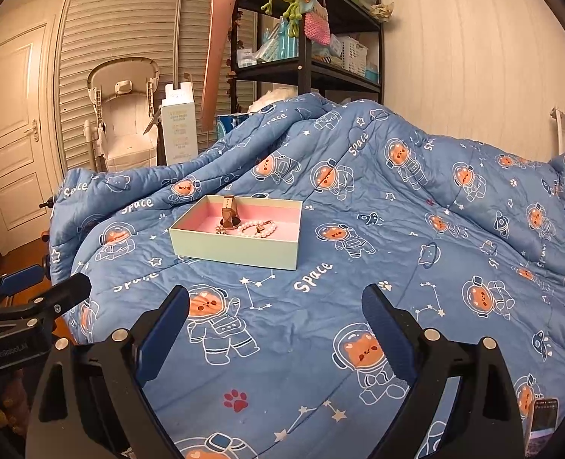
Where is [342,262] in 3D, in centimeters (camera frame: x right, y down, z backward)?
(9.4, 5.1, -35.2)

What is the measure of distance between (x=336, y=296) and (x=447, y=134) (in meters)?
1.309

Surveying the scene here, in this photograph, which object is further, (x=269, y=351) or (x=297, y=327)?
(x=297, y=327)

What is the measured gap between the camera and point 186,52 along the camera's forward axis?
1226mm

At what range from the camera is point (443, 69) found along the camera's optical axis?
85.1cm

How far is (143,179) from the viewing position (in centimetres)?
44.0

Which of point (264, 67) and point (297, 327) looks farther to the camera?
point (264, 67)

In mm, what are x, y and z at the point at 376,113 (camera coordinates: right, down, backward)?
(243, -292, -506)

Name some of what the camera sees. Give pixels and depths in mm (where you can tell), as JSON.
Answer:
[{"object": "box", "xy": [234, 248], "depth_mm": 330}, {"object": "phone", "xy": [540, 423]}]

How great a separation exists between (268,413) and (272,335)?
9.1cm

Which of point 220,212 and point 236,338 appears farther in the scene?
point 220,212

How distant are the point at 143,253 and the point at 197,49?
1715 millimetres

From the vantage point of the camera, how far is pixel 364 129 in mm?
509

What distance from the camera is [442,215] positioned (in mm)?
472

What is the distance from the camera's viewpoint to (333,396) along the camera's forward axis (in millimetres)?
170

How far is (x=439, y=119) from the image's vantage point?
3.329ft

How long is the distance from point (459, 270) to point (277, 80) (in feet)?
3.948

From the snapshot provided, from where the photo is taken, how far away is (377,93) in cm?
121.1
